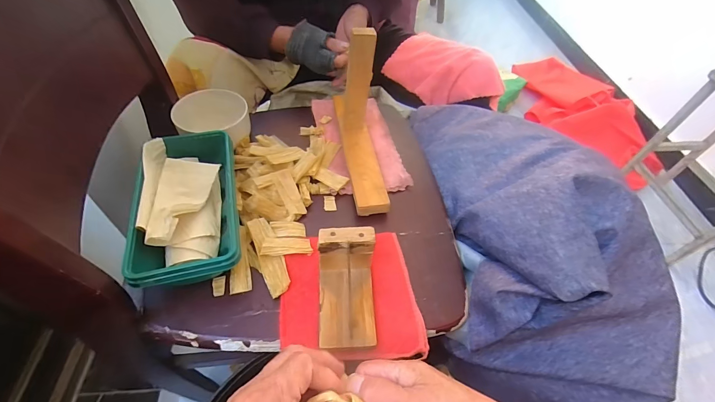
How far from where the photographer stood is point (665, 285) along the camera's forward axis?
0.38 m

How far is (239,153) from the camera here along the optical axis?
1.694 feet

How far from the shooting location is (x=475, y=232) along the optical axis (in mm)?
427

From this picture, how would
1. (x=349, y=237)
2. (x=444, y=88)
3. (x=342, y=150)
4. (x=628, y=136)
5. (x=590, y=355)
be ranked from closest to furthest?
(x=349, y=237) → (x=590, y=355) → (x=342, y=150) → (x=444, y=88) → (x=628, y=136)

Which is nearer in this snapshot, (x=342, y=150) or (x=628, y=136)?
(x=342, y=150)

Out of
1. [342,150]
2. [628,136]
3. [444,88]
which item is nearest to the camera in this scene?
[342,150]

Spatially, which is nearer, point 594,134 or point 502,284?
point 502,284

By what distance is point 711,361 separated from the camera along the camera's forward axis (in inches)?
32.26

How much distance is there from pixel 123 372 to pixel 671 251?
148.5 centimetres

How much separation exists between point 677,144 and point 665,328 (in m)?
1.04

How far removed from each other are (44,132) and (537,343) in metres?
0.57

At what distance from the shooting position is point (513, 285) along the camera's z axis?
0.36m

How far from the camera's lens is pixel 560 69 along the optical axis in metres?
1.56

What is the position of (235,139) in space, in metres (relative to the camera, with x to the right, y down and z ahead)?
(-0.191, -0.096, 0.525)

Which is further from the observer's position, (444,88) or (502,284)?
(444,88)

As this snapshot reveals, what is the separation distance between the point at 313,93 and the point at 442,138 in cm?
40.3

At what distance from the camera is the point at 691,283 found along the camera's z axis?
0.95 m

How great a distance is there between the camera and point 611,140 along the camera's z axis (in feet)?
4.04

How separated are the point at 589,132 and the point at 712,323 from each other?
2.246 ft

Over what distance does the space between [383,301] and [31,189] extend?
0.34 meters

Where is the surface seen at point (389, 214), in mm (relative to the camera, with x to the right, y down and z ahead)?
(46, 19, 483)

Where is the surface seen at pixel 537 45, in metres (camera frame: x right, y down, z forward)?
(0.931, -0.803, 1.733)

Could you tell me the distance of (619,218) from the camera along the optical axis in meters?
0.36
